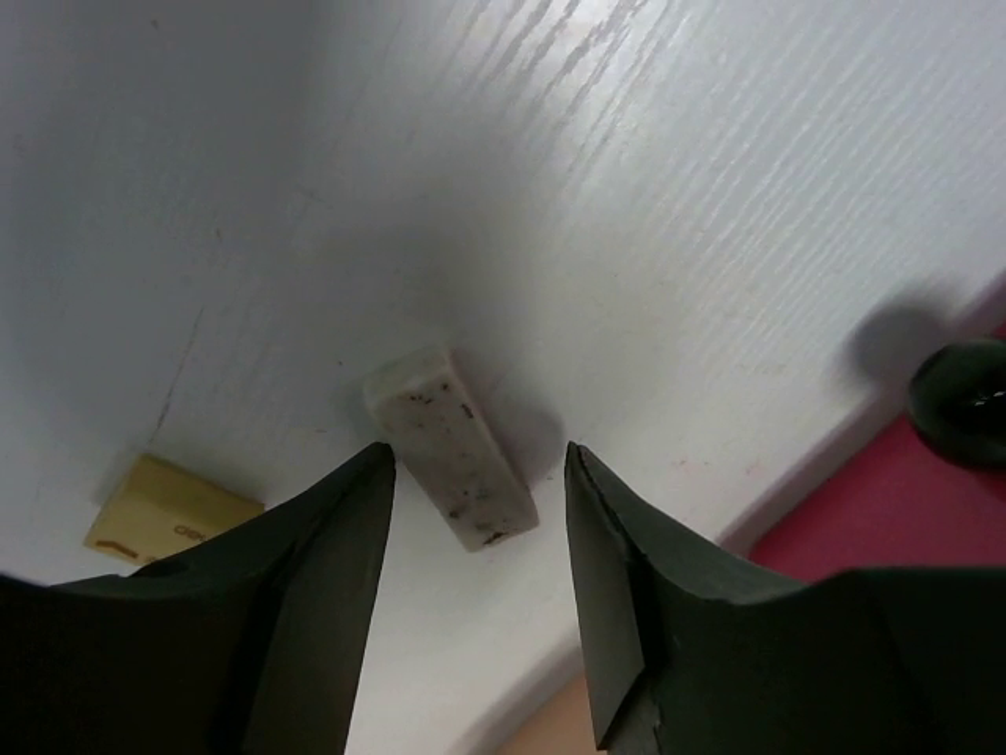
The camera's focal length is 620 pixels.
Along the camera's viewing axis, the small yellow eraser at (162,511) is 137 millimetres out.
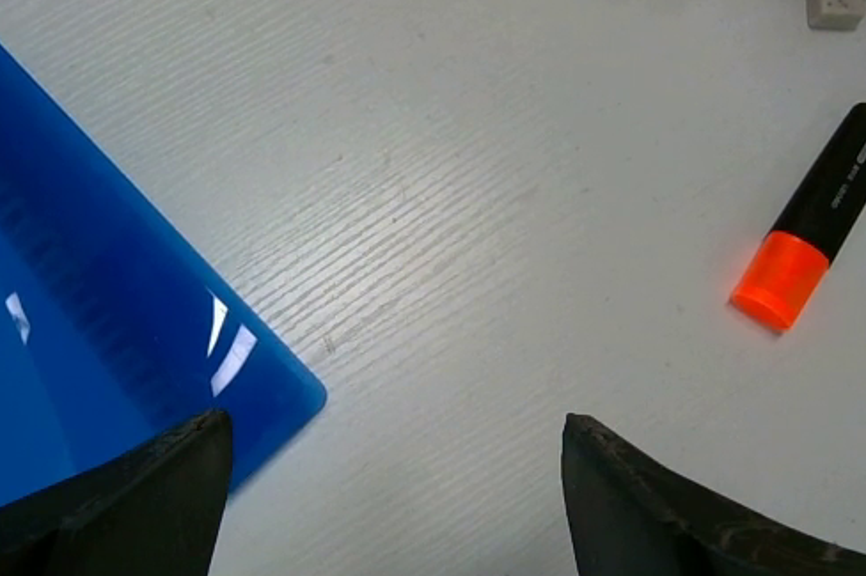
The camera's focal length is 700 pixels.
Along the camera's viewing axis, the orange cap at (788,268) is 274 millimetres out.
